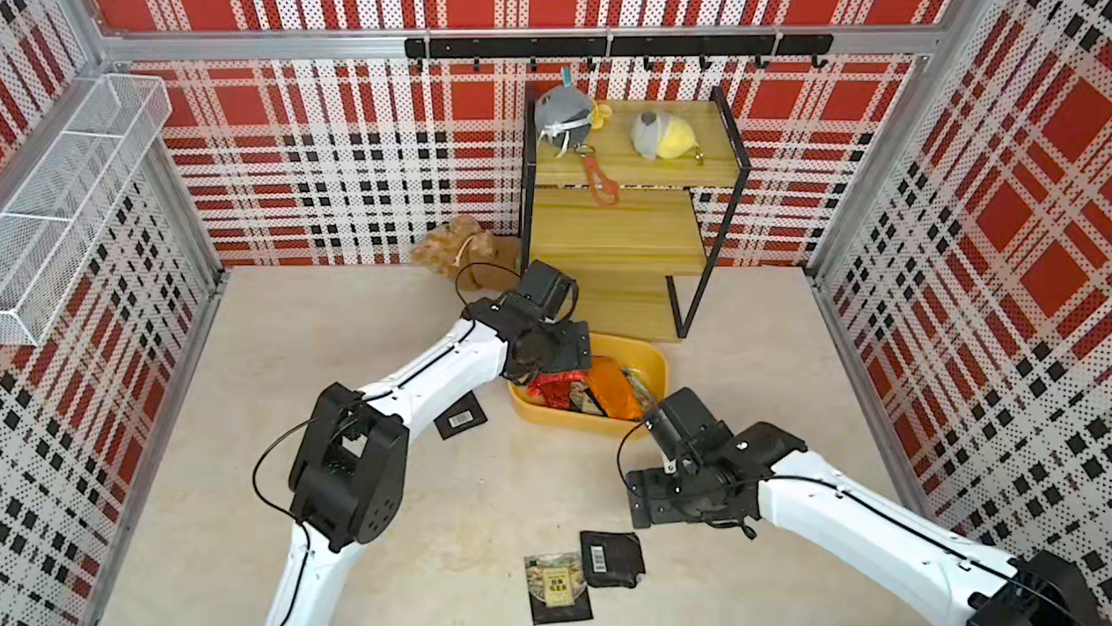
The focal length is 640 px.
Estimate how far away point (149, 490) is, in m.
0.960
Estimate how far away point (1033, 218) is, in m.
0.796
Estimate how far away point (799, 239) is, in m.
1.234
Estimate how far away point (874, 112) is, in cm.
102.8
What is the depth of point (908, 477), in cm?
101.6
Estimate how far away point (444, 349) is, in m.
0.665
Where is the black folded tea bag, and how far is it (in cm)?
(612, 558), 88.2 cm
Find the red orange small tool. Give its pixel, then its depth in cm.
(605, 191), 86.2 cm
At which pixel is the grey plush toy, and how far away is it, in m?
(563, 113), 0.870 m
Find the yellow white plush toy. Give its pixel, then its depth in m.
(656, 136), 0.866 m
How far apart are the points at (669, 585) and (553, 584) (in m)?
0.160
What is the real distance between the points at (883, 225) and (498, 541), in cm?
83.9
